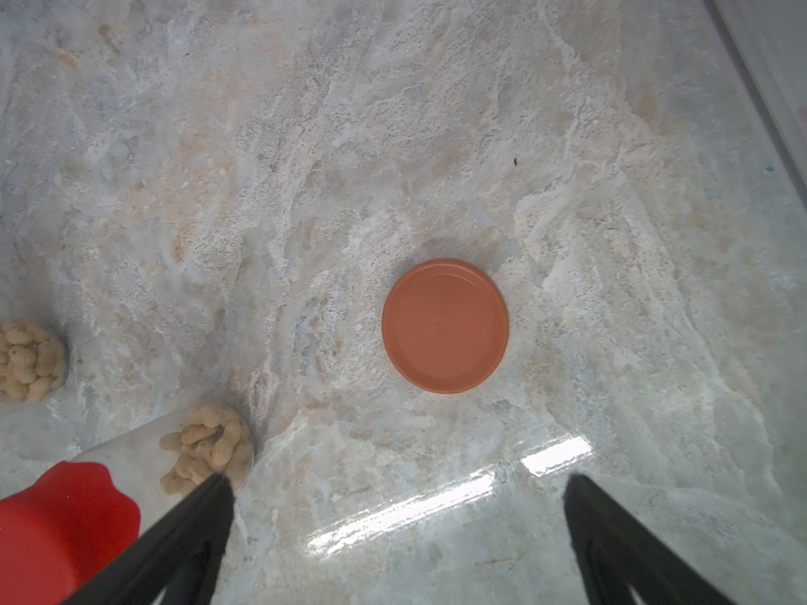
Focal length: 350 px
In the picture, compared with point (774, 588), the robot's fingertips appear higher.
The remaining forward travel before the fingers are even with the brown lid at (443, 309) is 0.133 metres.
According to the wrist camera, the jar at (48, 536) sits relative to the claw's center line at 0.064 metres down.
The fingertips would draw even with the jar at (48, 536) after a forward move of 0.025 metres.
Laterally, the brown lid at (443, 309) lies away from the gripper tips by 0.024 metres right.
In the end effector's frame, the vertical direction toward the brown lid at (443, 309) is down.
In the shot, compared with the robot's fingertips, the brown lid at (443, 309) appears higher.
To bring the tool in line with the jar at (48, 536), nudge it left.
